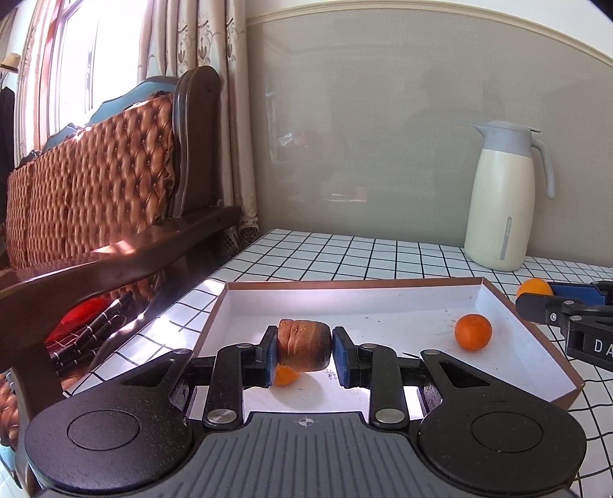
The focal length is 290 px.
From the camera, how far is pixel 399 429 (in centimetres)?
5.7

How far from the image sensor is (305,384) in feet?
0.80

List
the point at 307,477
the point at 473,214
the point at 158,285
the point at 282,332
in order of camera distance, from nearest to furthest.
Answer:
the point at 307,477 < the point at 282,332 < the point at 473,214 < the point at 158,285

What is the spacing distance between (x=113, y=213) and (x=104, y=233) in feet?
0.20

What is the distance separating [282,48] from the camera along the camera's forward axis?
0.54m

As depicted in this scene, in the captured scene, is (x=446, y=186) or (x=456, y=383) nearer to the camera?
(x=456, y=383)

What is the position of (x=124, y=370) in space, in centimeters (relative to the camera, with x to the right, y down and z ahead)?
(-19.2, 11.1, 24.3)

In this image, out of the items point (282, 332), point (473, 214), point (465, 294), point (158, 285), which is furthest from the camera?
point (158, 285)

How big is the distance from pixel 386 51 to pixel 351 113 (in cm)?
17.3

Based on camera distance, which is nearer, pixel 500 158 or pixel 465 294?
pixel 465 294

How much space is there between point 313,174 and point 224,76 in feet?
1.08

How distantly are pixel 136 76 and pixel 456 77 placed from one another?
835mm

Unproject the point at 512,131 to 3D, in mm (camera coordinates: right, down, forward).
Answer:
(353, -229, 359)

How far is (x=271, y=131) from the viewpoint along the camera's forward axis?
0.63 m

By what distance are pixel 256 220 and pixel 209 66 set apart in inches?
15.71

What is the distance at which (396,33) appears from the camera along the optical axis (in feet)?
1.47

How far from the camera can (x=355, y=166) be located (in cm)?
60.1

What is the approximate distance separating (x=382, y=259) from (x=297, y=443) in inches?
18.79

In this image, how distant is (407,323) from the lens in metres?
0.32

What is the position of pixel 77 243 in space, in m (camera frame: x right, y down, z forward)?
(-0.665, -0.063, 0.637)

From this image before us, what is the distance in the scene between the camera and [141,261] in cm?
37.4

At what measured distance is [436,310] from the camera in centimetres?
34.2

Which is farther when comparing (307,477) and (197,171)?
(197,171)
